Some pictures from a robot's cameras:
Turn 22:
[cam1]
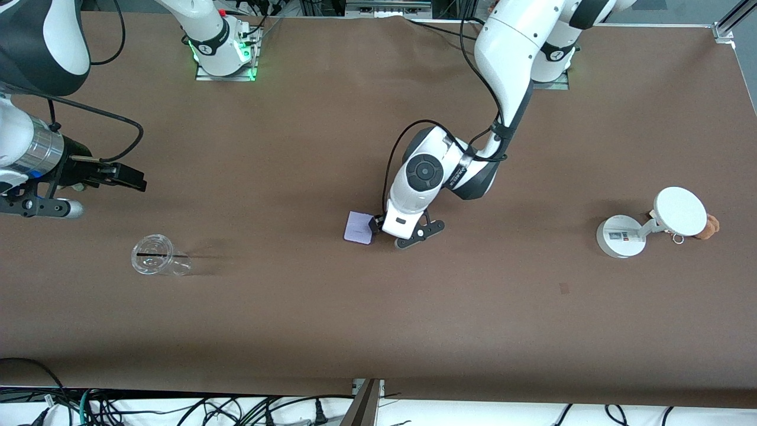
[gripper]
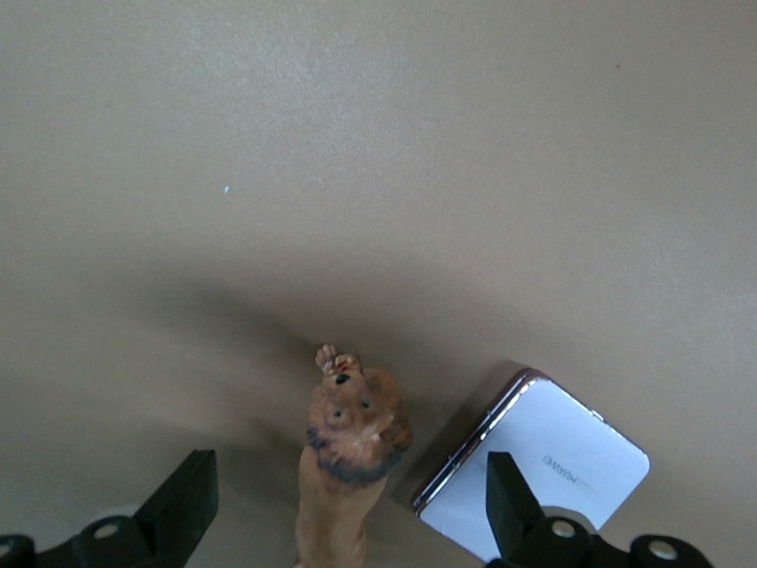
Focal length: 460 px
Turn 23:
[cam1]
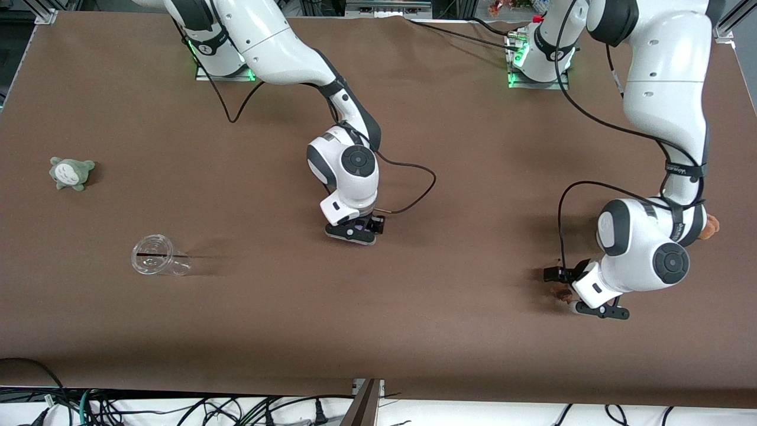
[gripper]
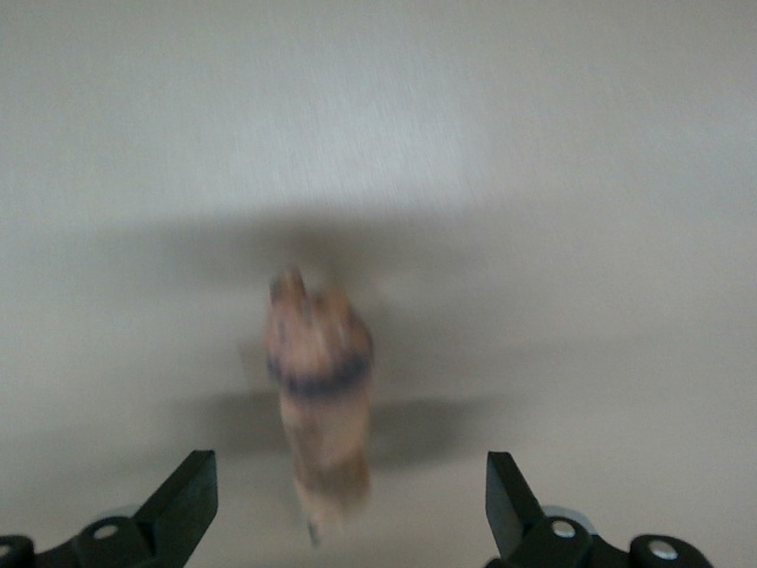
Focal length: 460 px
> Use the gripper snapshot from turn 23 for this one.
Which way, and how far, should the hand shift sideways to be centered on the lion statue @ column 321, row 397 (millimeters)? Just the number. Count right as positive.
-10
